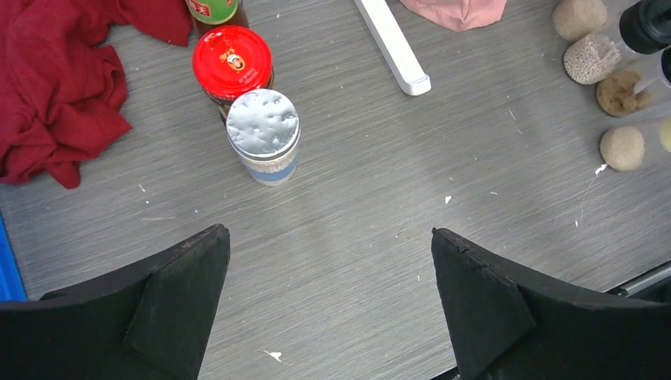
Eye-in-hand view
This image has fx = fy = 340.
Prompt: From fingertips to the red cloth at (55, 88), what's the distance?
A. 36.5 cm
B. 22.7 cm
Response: A

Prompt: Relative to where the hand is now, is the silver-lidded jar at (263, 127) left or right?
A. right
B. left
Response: B

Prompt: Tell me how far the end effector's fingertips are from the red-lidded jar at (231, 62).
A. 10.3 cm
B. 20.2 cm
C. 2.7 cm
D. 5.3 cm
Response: B

